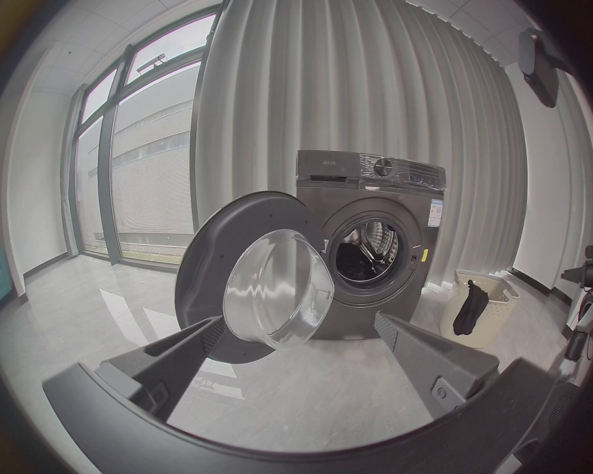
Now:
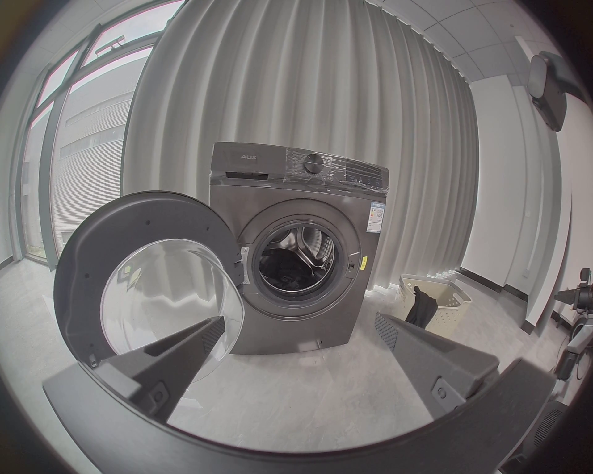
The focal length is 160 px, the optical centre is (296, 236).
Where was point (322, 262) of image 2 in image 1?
[382, 256]
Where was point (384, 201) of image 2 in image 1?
[442, 198]
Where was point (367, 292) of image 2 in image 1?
[423, 287]
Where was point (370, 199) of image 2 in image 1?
[430, 196]
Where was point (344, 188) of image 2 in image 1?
[409, 187]
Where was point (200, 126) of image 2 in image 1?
[267, 134]
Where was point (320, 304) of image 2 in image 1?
[384, 292]
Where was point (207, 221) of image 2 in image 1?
[306, 216]
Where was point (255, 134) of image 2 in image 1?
[316, 139]
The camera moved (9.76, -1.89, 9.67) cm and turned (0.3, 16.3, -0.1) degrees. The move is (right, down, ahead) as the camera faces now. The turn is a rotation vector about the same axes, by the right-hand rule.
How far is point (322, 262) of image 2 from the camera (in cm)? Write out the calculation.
Match in image 1: (382, 256)
Lens distortion: too large to triangulate
Estimated depth: about 88.2 cm
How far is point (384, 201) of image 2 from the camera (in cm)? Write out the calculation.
Match in image 1: (442, 198)
Lens distortion: too large to triangulate
Estimated depth: about 52.6 cm
